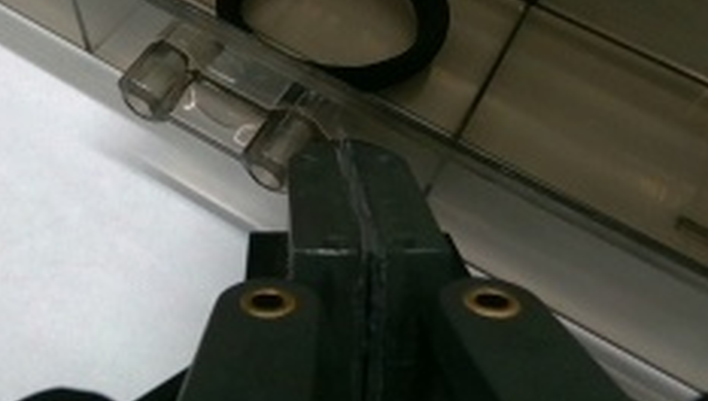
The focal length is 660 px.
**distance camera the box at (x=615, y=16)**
9.8 centimeters

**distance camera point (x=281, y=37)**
13.3 centimeters

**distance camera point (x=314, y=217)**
7.9 centimeters

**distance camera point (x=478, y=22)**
14.3 centimeters

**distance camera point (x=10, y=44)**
12.9 centimeters

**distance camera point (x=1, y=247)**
11.1 centimeters

